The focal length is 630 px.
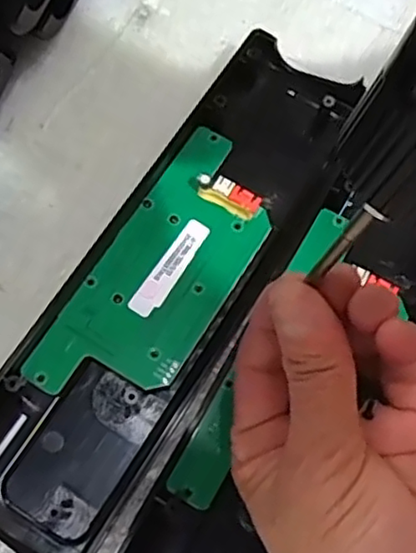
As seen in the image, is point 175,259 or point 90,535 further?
point 175,259

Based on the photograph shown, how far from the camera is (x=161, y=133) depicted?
305mm

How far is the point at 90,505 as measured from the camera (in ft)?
0.799

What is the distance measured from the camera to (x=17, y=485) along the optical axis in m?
0.243

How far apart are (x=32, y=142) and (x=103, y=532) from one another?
18.0 cm

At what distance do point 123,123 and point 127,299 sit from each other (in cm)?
9.2

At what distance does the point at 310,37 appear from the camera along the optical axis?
0.331 metres

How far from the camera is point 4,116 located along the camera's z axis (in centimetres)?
30.6

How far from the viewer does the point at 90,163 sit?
0.298 meters

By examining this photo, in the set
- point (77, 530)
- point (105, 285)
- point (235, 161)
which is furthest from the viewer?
point (235, 161)

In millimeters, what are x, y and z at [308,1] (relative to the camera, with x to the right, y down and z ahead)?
(52, -143, 341)

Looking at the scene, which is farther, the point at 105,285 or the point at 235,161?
the point at 235,161

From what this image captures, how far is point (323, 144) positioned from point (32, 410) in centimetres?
18.1

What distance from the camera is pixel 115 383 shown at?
0.852 feet

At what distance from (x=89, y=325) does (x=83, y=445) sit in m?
0.049

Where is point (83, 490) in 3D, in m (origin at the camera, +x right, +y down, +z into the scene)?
(-0.049, 0.085, 0.245)

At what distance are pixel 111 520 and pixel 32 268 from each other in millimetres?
113

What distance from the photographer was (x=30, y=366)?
0.830 ft

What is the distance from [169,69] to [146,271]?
0.366 feet

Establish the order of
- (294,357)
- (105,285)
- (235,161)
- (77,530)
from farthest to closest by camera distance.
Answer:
(235,161), (105,285), (77,530), (294,357)

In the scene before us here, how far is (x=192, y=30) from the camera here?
330mm

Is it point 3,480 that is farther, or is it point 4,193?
point 4,193

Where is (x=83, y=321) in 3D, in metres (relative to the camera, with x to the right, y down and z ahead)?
(-0.052, 0.019, 0.261)
